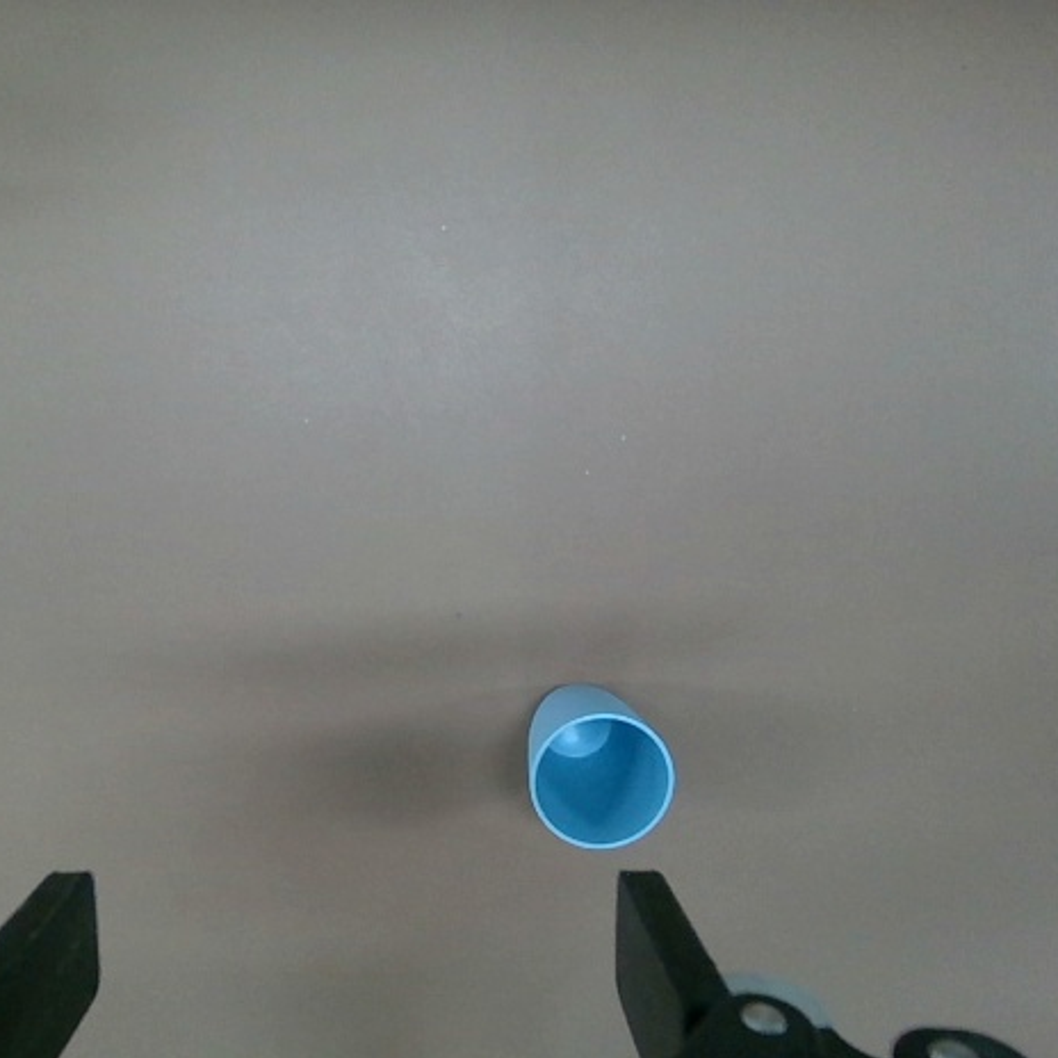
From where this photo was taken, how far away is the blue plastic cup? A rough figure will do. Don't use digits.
fifty-six centimetres
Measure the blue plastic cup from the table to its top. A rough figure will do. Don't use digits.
nine centimetres
